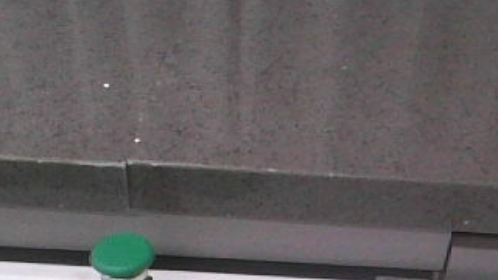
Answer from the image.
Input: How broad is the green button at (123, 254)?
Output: 38 mm.
